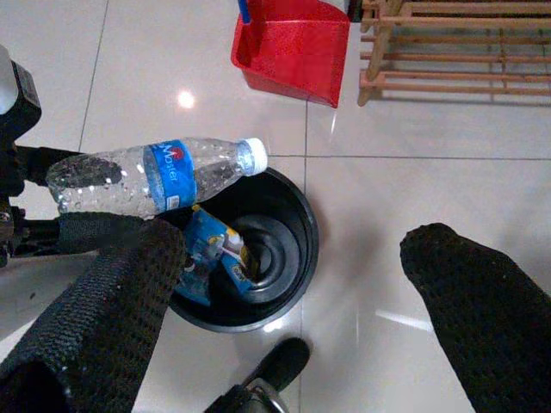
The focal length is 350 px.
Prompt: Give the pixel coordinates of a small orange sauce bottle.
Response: can't see any small orange sauce bottle

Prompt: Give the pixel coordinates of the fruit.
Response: not found

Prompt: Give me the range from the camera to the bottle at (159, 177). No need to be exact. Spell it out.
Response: nine inches

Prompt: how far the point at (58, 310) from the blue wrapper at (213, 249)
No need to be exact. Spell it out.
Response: nineteen inches

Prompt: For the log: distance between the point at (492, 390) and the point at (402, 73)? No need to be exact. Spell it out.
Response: twenty-nine inches

